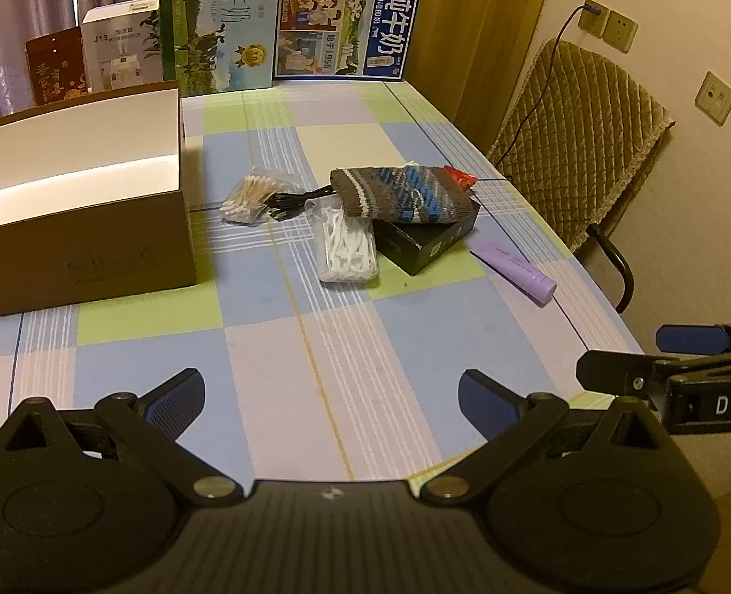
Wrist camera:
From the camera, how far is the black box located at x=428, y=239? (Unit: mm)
408

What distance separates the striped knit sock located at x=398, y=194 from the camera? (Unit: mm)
406

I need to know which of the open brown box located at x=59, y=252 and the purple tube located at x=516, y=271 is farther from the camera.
purple tube

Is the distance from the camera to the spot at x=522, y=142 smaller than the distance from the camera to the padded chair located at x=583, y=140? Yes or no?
no

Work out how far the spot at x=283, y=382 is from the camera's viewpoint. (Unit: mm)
329

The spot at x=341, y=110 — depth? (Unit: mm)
649

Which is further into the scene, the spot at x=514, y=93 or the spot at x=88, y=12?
spot at x=514, y=93

